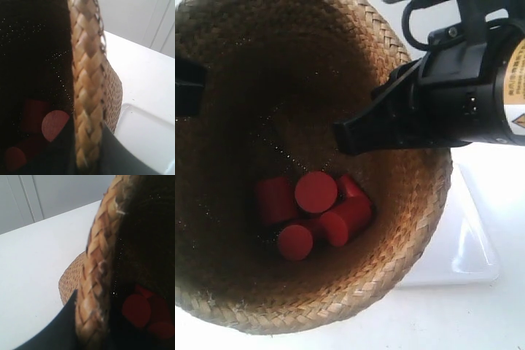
Is the separation between the tray at x=152, y=142 and the camera under 200mm? (Y/N) Answer: N
If I'm looking through this camera, how far away is the surface at x=138, y=116? Answer: 500mm
Compare the depth of the surface at x=124, y=96 and the surface at x=138, y=145; which is closer to the camera? Answer: the surface at x=138, y=145
What's the distance from my viewpoint to the surface at x=153, y=153? Answer: 438mm
how far away is the surface at x=126, y=20 from the camera in this shot Answer: 678mm
